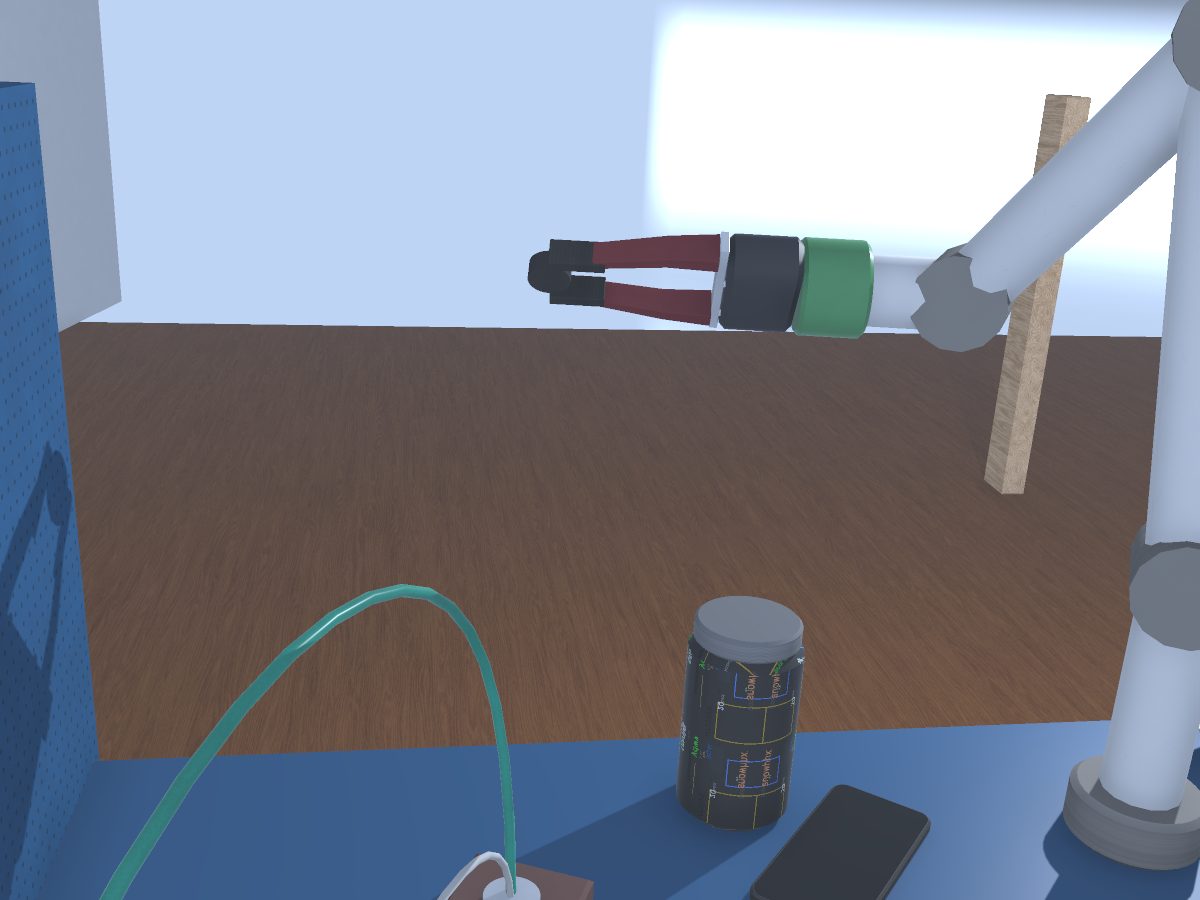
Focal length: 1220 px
Compute the norm of the vector from the jar at (740, 712) to the phone at (845, 850).
=> roughly 11.0 cm
Need depth of the jar at (740, 712) from the camera.
=> roughly 75.3 cm
For this image, is the camera closer to pixel (757, 714) or not, when compared with pixel (998, 576)?
=> yes
Find the depth of the phone at (845, 850).
=> roughly 76.1 cm
need distance the cap at (546, 276) to pixel (230, 746)
=> roughly 154.2 cm
Is pixel (230, 746) located more distant from the camera compared to pixel (775, 308)?
=> yes
please estimate depth for the cap at (546, 276)
=> roughly 85.3 cm
